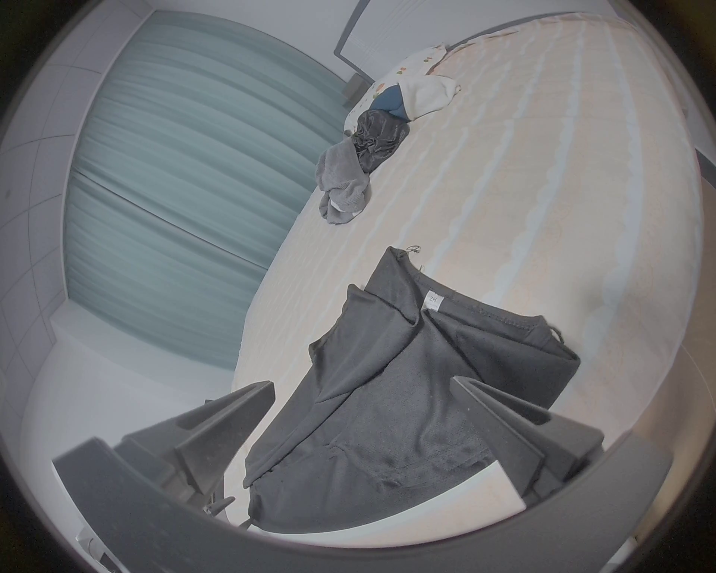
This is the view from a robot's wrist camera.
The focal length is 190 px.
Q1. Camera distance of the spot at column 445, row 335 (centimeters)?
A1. 14.6

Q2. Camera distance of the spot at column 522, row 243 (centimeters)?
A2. 12.3

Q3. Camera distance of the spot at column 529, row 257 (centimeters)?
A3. 11.6

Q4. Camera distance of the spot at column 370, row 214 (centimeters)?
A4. 35.6

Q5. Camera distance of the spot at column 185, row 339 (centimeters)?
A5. 164.7

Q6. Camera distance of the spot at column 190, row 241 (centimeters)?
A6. 129.3

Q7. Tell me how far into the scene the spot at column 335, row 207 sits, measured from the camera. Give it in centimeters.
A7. 45.3

